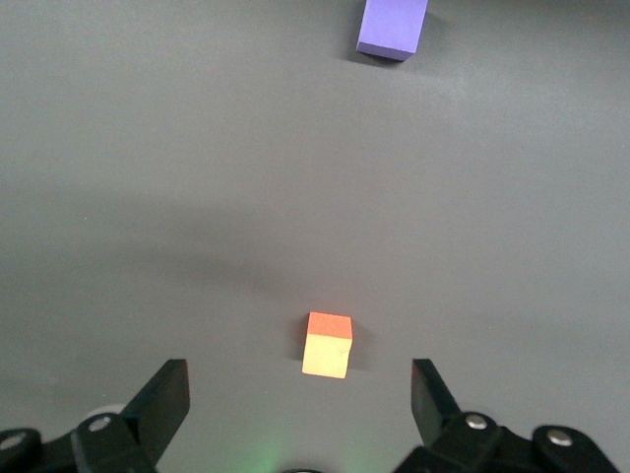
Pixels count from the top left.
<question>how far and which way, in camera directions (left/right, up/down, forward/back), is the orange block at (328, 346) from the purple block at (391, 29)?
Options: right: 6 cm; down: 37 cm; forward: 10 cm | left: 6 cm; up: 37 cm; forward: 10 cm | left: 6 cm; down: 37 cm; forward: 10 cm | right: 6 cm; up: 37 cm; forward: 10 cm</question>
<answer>left: 6 cm; down: 37 cm; forward: 10 cm</answer>
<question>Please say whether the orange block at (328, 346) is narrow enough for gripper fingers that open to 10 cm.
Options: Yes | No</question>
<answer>Yes</answer>
